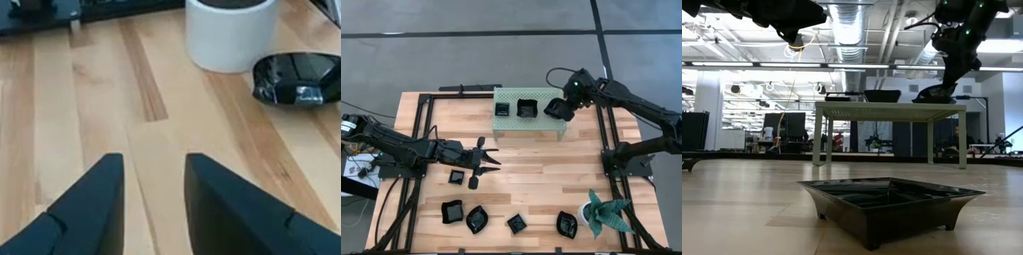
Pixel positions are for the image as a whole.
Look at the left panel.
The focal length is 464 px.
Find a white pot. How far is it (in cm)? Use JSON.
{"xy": [233, 23], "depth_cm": 45.8}
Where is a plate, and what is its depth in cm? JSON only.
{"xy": [300, 77], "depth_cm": 42.8}
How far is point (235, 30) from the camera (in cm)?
46.2
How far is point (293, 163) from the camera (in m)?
0.39
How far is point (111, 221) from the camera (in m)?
0.07
